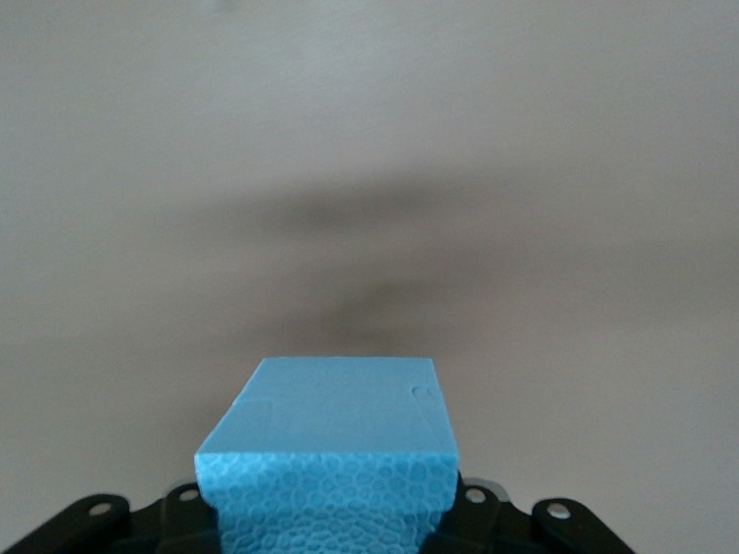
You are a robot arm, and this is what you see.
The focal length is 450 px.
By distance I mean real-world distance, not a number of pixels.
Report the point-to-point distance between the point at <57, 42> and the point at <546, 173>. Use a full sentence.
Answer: The real-world distance between the point at <57, 42> and the point at <546, 173> is approximately 29.2 cm.
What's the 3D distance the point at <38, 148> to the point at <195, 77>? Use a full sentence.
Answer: distance from the point at <38, 148> to the point at <195, 77> is roughly 10.4 cm
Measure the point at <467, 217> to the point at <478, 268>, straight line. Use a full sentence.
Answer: The distance from the point at <467, 217> to the point at <478, 268> is 3.7 cm.
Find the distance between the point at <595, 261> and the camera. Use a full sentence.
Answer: The point at <595, 261> is at a depth of 30.7 cm.
